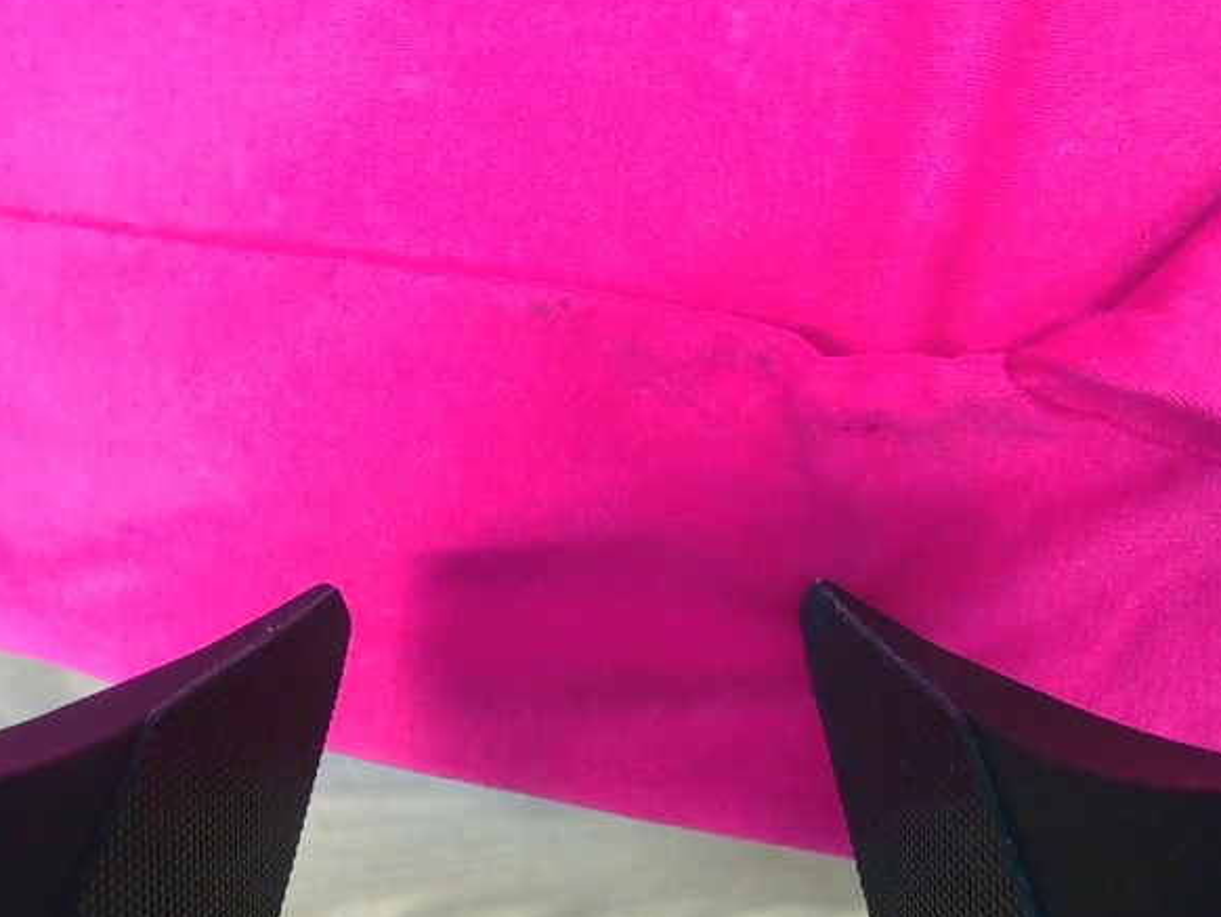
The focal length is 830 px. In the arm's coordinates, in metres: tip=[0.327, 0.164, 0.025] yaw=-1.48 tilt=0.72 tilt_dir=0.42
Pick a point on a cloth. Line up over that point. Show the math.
Cloth: at (567, 324)
Spot straight below the gripper: (585, 588)
Gap right in the image: about -0.002 m
Gap up in the image: about 0.049 m
Image right, in the arm's axes = (cos(yaw), sin(yaw)) = (cos(-1.48), sin(-1.48)) = (0.091, -0.996)
Image up, in the arm's axes = (-sin(yaw), cos(yaw)) = (0.996, 0.091)
Move = gap right * image right + gap up * image up = -0.002 * (0.091, -0.996) + 0.049 * (0.996, 0.091) = (0.049, 0.006) m
New position = tip + move = (0.327, 0.164) + (0.049, 0.006) = (0.376, 0.170) m
Distance to move = sqrt(0.049^2 + 0.006^2) = 0.049 m
Lined up before moving (within 0.02 m)? 0.049 >= 0.02, so no
